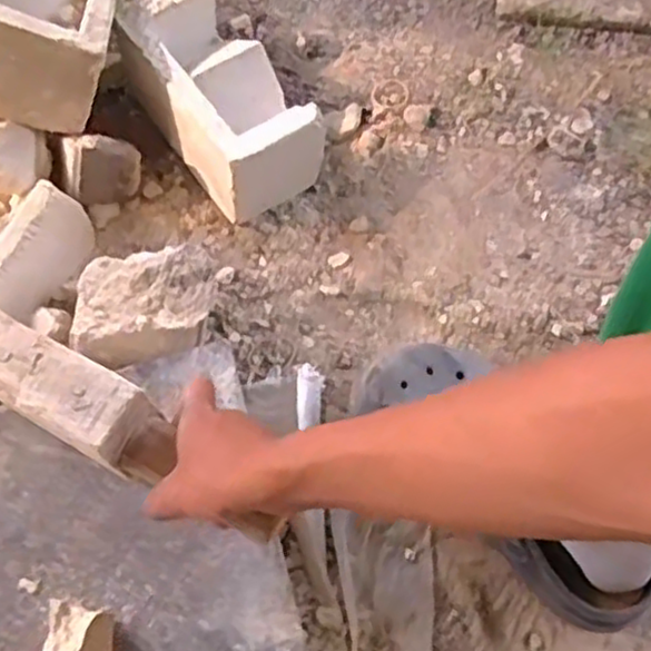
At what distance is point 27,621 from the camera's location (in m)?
0.544

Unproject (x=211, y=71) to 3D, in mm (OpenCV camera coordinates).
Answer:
(-100, -224, 715)

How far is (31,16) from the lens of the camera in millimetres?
662

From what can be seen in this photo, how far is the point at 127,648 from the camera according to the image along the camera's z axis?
21.13 inches

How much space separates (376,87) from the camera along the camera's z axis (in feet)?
2.650

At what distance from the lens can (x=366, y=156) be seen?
2.580 ft

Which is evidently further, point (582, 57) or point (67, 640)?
point (582, 57)

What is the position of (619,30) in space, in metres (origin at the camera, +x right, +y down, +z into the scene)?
(0.287, -0.288, 0.809)

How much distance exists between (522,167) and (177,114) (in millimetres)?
328

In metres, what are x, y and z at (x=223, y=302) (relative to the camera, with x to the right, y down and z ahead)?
(-0.092, -0.021, 0.725)

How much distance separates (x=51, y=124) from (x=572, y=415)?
0.585 meters

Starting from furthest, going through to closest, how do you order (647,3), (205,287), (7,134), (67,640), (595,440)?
(647,3), (7,134), (205,287), (67,640), (595,440)

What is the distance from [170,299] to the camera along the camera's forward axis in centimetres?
62.7

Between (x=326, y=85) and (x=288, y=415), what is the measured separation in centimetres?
35.1

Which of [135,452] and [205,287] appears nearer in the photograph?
[135,452]

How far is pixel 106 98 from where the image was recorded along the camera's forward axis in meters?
0.821

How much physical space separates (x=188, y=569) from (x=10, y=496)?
0.143 m

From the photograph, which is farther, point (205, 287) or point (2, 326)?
point (205, 287)

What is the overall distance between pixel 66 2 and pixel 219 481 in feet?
1.546

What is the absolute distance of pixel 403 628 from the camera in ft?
1.972

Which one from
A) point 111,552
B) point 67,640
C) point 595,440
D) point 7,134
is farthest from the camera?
point 7,134

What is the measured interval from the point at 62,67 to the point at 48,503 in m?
0.361

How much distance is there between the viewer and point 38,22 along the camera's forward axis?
0.658 metres
